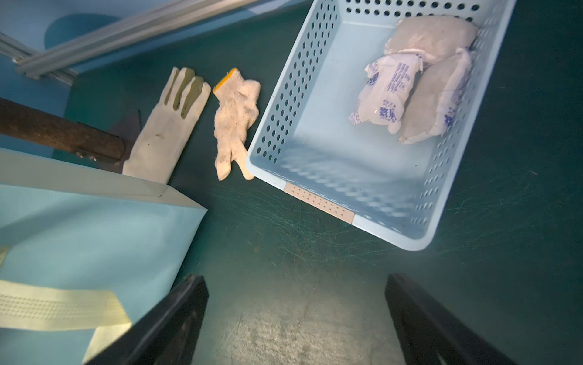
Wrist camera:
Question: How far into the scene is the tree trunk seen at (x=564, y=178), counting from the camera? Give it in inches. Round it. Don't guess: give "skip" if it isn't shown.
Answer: skip

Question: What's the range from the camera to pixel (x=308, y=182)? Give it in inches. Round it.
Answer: 12

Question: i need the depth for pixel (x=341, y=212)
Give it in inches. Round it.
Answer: 8

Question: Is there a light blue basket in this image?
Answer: Yes.

